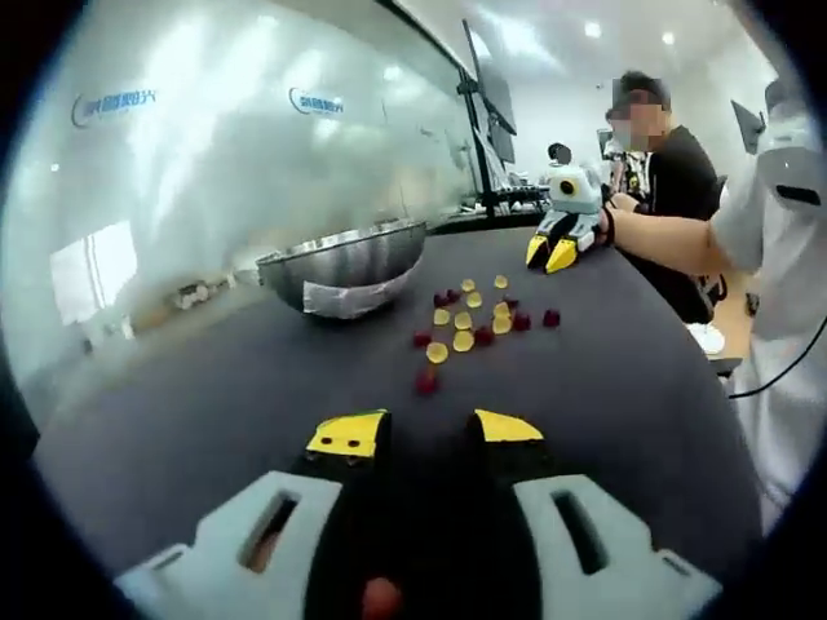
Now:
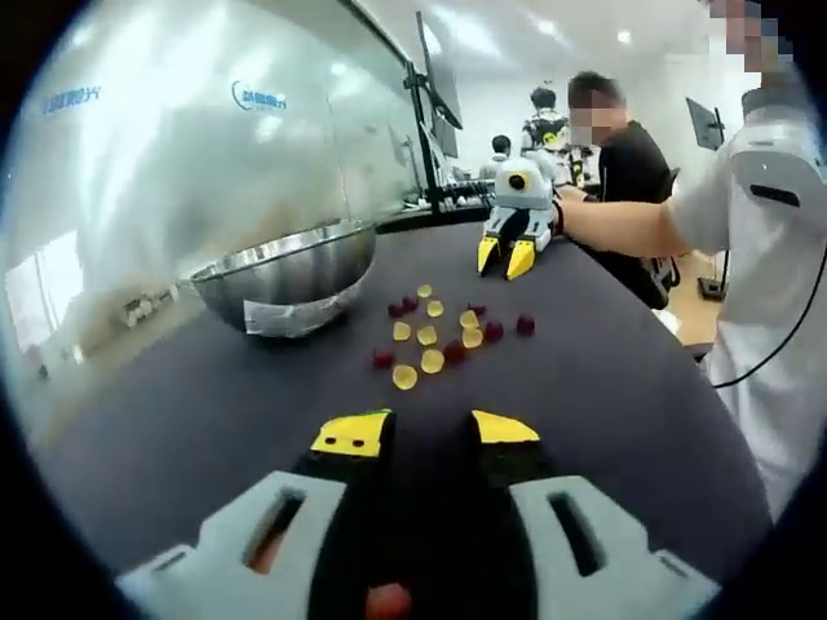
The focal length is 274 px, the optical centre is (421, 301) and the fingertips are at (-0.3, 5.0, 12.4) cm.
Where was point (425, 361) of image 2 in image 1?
[457, 341]
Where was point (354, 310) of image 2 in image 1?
[402, 298]
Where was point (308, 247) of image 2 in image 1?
[363, 238]
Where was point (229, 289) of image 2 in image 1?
[290, 272]
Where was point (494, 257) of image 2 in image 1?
[542, 253]
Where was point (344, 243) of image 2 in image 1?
[397, 236]
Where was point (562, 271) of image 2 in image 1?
[598, 270]
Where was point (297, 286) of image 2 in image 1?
[352, 271]
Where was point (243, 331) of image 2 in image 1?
[300, 310]
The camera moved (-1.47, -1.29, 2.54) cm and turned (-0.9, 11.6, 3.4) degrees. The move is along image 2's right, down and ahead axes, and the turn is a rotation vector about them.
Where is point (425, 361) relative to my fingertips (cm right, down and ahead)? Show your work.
Match in image 1: (457, 341)
Lens distortion: small
Corrected for the turn = (457, 341) rotated by (0.9, -11.6, -3.4) degrees = (403, 336)
Disparity in y = 336 - 361 = -25 px
Pixels from centre = 336 - 301 = 35 px
Depth = (focal length * move down - pixels from centre * move ahead) / disparity = (274 * (-1.29) - 35 * 2.54) / (-25) = (-353.46 - 88.9) / (-25) = -442.36 / (-25) = 17.7 cm
Right of the camera = (x - centre x) * depth / focal length = (425 - 421) * 17.7 / 274 = 0.3 cm
Down from the camera = (y - centre y) * depth / focal length = (361 - 301) * 17.7 / 274 = 3.9 cm
Offset = (right, down, depth) - fingertips = (0.3, 3.9, 17.7) - (-0.3, 5.0, 12.4) = (0.6, -1.1, 5.3) cm
Is that point where the fingertips would close? no
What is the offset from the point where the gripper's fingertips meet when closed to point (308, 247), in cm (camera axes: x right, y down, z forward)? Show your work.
Match in image 1: (363, 238)
Lens distortion: too large to triangulate
Depth by eye ≈ 18.1 cm
Right of the camera ≈ -8.1 cm
Down from the camera ≈ -3.9 cm
Offset = (right, down, depth) - fingertips = (-8.1, -3.9, 18.1) - (-0.3, 5.0, 12.4) = (-7.8, -8.9, 5.7) cm
Is that point where the fingertips would close? no
